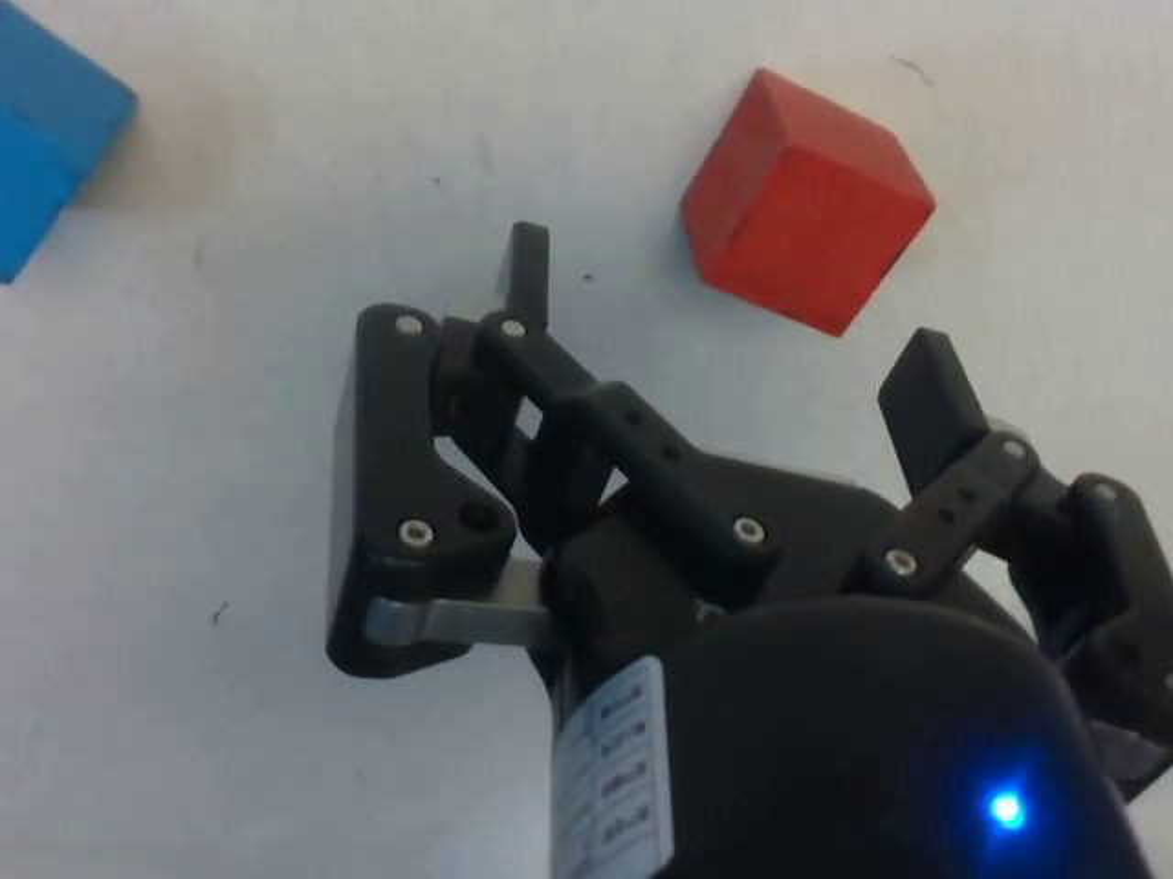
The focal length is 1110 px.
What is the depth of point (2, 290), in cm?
36.6
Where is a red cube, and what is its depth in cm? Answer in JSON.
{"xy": [803, 200], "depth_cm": 30.3}
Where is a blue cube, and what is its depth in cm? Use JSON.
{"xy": [48, 149], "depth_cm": 28.5}
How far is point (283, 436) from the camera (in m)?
0.410
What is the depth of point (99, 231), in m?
0.355
